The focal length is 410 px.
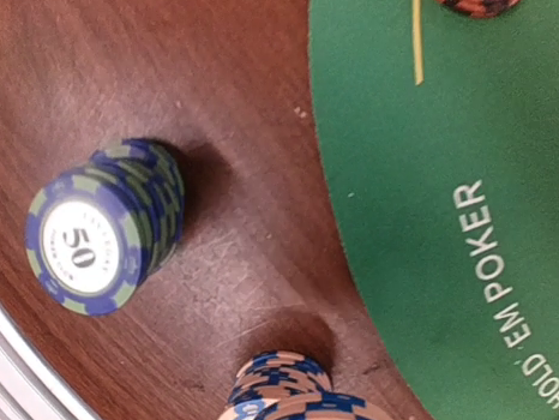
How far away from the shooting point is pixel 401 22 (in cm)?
12.3

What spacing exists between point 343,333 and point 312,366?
0.058 feet

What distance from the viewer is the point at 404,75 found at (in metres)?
0.13

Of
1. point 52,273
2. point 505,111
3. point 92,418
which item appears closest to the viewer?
point 52,273

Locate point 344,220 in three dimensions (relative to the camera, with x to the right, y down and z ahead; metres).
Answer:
(0.022, 0.003, 0.137)

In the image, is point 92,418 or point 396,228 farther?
point 92,418

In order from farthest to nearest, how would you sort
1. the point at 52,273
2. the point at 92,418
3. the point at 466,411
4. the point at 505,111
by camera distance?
the point at 92,418 → the point at 466,411 → the point at 505,111 → the point at 52,273

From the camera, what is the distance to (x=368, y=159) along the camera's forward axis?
133mm

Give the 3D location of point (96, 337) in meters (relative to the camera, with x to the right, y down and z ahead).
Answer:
(-0.079, 0.053, 0.157)

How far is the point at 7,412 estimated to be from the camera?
0.17 metres

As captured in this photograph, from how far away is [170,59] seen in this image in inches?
5.31

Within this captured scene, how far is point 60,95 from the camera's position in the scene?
14.0 centimetres

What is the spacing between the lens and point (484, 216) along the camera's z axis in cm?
13.2

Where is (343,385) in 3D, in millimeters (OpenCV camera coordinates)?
(25, 70, 150)

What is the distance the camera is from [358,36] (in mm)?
126

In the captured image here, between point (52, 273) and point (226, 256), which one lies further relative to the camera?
point (226, 256)

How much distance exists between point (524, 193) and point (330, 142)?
0.07m

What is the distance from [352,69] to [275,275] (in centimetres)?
7.6

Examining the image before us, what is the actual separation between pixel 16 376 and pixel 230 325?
0.12 metres

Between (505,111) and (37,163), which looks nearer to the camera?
(505,111)

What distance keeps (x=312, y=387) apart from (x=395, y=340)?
0.04 metres

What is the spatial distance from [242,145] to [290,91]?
24 millimetres

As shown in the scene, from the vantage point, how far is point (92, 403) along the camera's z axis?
0.538 ft
